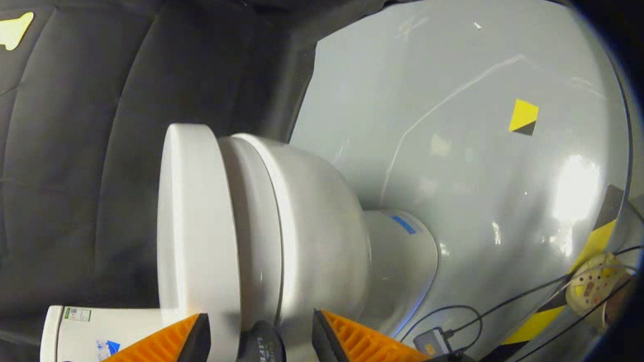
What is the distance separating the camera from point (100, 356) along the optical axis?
0.251 metres

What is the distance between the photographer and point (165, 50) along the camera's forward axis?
619 millimetres

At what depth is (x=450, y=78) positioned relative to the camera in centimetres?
36.6

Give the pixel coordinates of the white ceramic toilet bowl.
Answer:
(321, 240)

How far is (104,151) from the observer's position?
596 millimetres

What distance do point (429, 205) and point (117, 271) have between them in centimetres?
98.7

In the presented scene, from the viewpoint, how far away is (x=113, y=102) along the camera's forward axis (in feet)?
1.878

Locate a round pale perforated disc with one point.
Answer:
[593,281]

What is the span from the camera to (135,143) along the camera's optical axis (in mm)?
648

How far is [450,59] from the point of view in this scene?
36.0 cm

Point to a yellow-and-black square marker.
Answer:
(522,116)

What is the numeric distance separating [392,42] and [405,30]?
4.7cm

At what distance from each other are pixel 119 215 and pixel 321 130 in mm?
685

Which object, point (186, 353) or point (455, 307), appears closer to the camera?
point (186, 353)

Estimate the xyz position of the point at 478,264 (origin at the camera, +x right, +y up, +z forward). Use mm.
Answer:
(207, -113, 290)

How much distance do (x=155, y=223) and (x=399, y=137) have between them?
0.776 metres

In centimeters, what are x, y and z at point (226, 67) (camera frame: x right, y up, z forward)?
(-28.2, 42.2, 75.4)

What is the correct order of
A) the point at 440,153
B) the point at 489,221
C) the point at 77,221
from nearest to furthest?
1. the point at 489,221
2. the point at 440,153
3. the point at 77,221

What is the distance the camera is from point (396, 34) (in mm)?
464

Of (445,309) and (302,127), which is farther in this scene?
(302,127)
